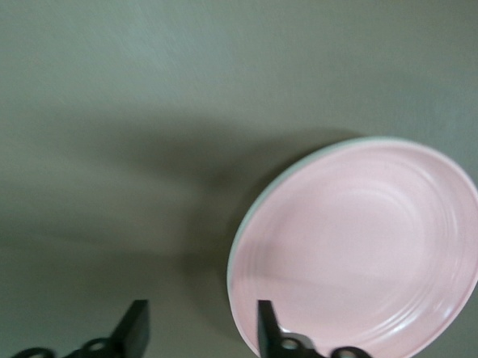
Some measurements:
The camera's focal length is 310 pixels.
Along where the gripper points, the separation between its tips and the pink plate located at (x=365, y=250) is 86 mm.
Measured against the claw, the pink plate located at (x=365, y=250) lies right.
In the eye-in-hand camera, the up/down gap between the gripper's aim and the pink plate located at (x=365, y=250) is 12 mm up.
